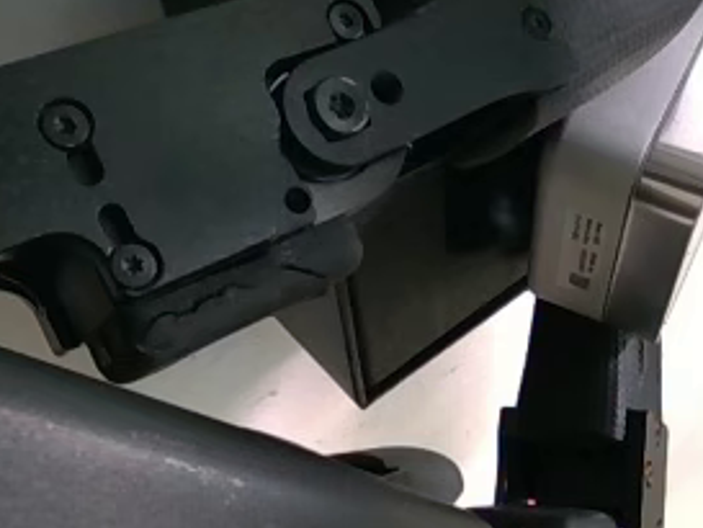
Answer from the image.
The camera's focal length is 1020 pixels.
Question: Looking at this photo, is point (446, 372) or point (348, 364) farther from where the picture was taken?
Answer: point (446, 372)

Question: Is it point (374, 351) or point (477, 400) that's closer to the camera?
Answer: point (374, 351)

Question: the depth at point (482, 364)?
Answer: 30.4 cm

